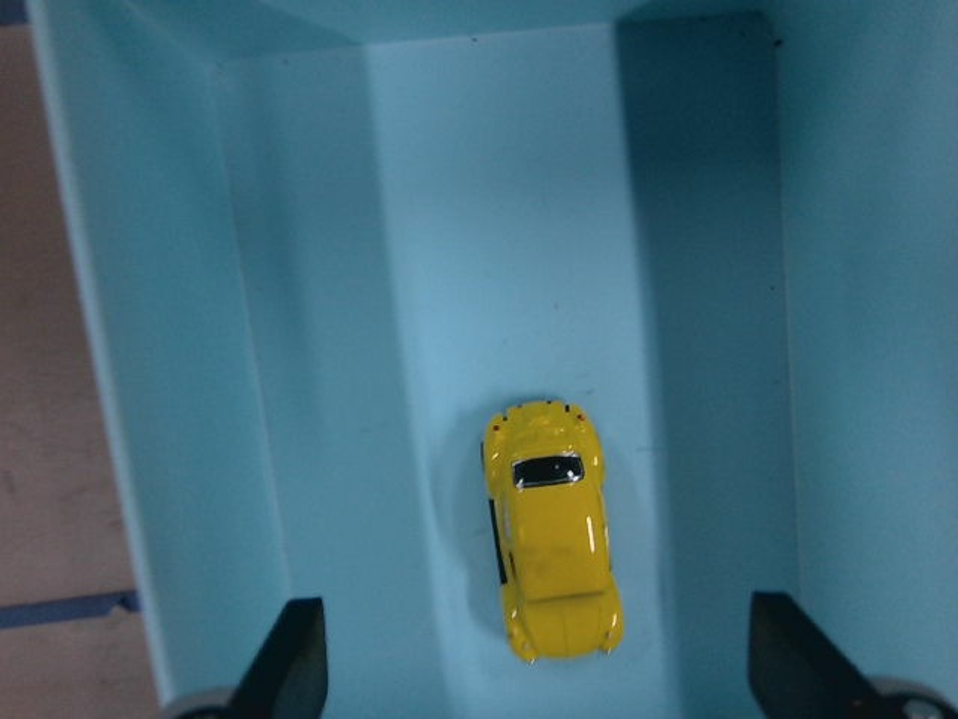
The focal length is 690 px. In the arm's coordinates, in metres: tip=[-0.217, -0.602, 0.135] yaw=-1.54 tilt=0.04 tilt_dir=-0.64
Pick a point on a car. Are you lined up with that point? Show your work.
Car: pixel (544, 468)
Where the gripper would land: (509, 505)
Gap right in the image ~ 0.012 m
Gap up in the image ~ 0.013 m
Image right, in the arm's axes = (cos(yaw), sin(yaw)) = (cos(-1.54), sin(-1.54)) = (0.031, -1.000)
Image up, in the arm's axes = (-sin(yaw), cos(yaw)) = (1.000, 0.031)
Move = gap right * image right + gap up * image up = 0.012 * (0.031, -1.000) + 0.013 * (1.000, 0.031) = (0.013, -0.012) m
Goal = tip + move = (-0.217, -0.602) + (0.013, -0.012) = (-0.204, -0.614) m
Length of the move = sqrt(0.013**2 + (-0.012)**2) = 0.018 m
Lined up (within 0.02 m)? 0.018 < 0.02, so yes
